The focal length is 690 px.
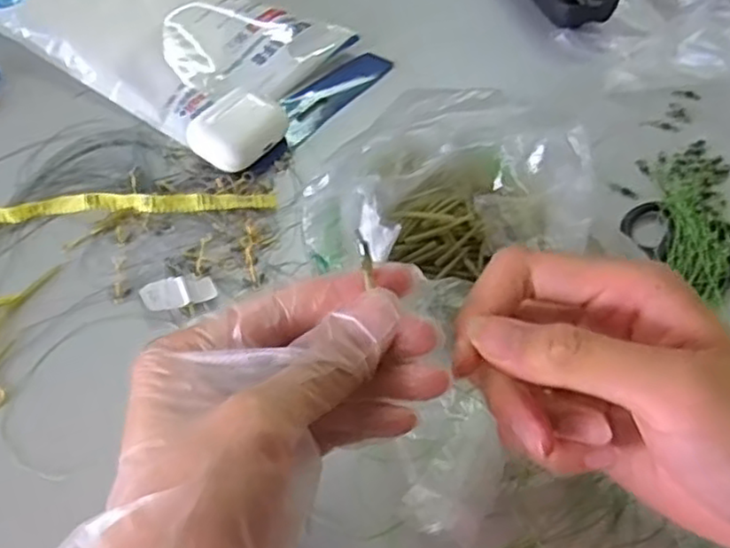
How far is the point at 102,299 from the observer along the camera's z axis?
0.343 metres

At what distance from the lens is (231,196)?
0.389 m

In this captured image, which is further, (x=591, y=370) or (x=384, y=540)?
(x=384, y=540)

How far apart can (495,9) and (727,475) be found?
428 mm

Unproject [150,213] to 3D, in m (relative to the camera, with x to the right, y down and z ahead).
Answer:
(-0.122, -0.034, 0.379)

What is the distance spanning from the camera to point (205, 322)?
0.813 ft

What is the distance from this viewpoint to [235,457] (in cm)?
19.4

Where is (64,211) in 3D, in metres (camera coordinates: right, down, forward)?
(-0.172, -0.036, 0.377)

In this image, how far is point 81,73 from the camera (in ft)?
1.453

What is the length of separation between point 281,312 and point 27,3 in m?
0.375

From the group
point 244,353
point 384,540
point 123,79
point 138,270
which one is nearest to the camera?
point 244,353

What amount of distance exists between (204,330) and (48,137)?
9.71 inches

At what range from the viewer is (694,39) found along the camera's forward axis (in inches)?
18.81

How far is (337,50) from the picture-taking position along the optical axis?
488 millimetres

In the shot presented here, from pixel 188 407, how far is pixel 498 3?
0.453 m

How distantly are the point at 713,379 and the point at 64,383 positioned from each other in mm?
265

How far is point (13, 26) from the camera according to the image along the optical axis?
0.465 metres

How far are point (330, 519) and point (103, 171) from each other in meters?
0.248

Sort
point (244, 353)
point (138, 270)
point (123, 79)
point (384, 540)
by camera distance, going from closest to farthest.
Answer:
point (244, 353), point (384, 540), point (138, 270), point (123, 79)

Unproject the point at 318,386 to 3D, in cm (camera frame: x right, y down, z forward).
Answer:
(-1.6, 3.7, 22.3)

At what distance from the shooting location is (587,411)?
9.89 inches

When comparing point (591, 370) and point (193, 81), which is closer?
point (591, 370)

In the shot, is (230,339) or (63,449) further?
(63,449)
